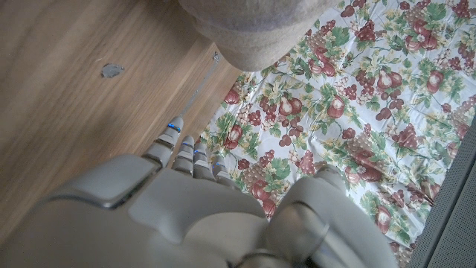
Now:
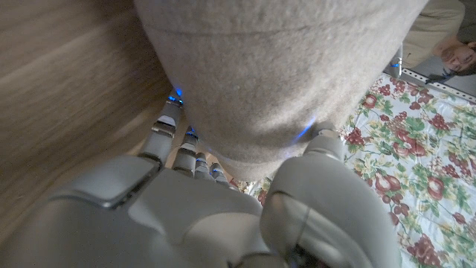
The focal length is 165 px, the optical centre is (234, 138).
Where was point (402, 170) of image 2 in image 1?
[408, 65]
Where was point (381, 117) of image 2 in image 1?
[401, 4]
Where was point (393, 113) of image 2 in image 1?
[415, 0]
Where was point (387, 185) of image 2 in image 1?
[388, 83]
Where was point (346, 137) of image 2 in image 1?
[357, 33]
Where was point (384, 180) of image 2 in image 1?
[387, 78]
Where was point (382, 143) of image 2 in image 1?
[395, 37]
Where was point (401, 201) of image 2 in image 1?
[398, 97]
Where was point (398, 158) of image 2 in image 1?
[407, 54]
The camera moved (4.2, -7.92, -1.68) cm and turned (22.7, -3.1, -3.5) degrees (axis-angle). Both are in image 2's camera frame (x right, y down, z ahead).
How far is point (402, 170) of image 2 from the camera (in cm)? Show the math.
In image 1: (408, 65)
Lens distortion: small, but non-square pixels can throw off triangulation
Depth by eye ≈ 68.9 cm
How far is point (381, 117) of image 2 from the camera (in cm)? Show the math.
In image 1: (401, 4)
Lens distortion: small, but non-square pixels can throw off triangulation
Depth by eye ≈ 81.8 cm
